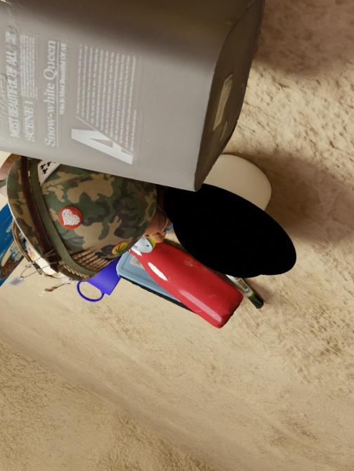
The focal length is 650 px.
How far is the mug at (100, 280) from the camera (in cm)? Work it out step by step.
Edge pixels: (76, 286), (119, 260)
Actual size parallel to the image plane ~ 9.9 cm
Size in the image = sqrt((119 - 76)**2 + (286 - 260)**2) = 50 px
Distance from the camera = focal length * actual size / size in the image = 650 * 9.9 / 50 = 128.7 cm
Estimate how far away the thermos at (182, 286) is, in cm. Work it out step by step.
Edge pixels: (130, 249), (229, 319)
Actual size parallel to the image plane ~ 20.6 cm
Size in the image = sqrt((229 - 130)**2 + (319 - 249)**2) = 121 px
Distance from the camera = focal length * actual size / size in the image = 650 * 20.6 / 121 = 110.7 cm
